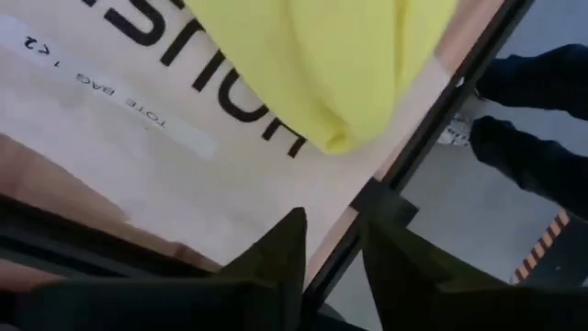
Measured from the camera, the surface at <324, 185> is 195 millimetres away.
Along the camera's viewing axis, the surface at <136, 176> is 164 millimetres out.
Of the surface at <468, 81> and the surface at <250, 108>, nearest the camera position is the surface at <250, 108>.
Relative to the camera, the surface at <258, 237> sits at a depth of 192 millimetres.
